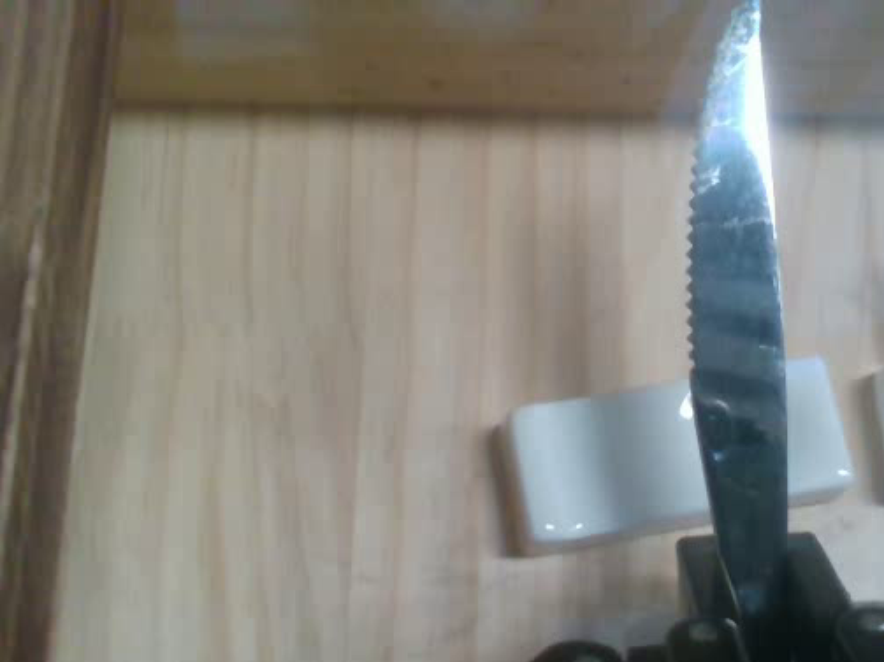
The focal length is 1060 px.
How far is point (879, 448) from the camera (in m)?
0.256
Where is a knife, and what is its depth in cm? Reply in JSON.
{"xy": [731, 259], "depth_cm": 16.5}
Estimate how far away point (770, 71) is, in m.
0.257
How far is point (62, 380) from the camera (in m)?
0.149
